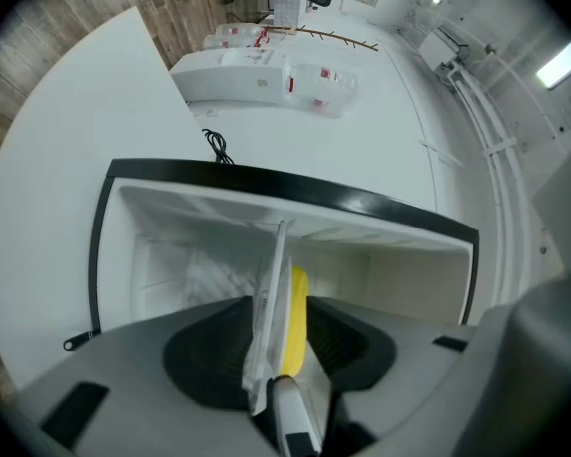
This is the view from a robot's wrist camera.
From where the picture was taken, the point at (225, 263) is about two hundred ninety-five millimetres away.
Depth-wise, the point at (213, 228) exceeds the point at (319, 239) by forty-nine millimetres.
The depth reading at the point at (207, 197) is one hundred two millimetres.
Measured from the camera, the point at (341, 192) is one hundred seven millimetres away.
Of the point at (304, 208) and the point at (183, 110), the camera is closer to the point at (304, 208).
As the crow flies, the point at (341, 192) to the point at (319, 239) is one hundred fifty-one millimetres.
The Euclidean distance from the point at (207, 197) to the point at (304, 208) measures seventy-two millimetres.
